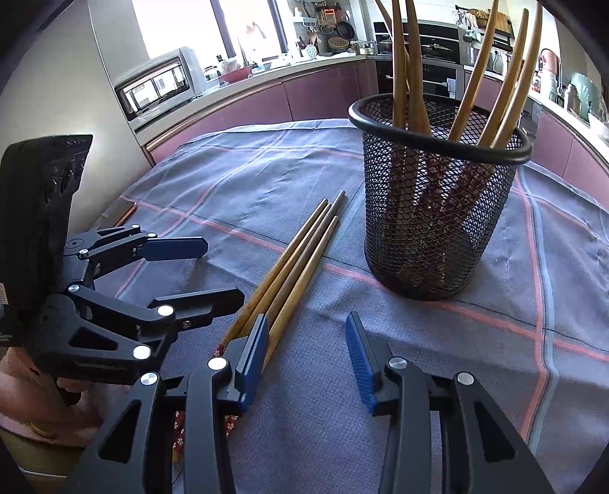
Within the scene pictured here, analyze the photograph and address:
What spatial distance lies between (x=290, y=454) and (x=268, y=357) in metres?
0.054

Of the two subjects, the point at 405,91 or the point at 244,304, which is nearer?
the point at 405,91

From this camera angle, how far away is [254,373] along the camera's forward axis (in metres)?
0.084

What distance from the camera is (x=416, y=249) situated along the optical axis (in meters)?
0.101

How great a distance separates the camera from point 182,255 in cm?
16.9

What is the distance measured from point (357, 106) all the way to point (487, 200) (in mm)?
70

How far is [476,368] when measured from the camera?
89 millimetres

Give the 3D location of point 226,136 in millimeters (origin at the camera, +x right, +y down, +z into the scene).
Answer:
(-143, -228, 359)

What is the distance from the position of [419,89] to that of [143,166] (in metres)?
0.594

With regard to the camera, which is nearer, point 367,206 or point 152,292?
point 367,206

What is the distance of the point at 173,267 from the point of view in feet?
0.598

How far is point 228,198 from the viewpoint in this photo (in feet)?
0.747

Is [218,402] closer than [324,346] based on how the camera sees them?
Yes

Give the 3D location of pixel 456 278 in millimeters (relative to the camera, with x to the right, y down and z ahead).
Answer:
(83, 8, 109)

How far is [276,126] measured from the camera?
34.1cm

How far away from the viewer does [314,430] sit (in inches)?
3.59

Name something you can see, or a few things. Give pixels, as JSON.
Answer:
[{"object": "pink sleeve", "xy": [14, 425]}, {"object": "black mesh holder", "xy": [438, 228]}]

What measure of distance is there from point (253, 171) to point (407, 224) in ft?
0.691
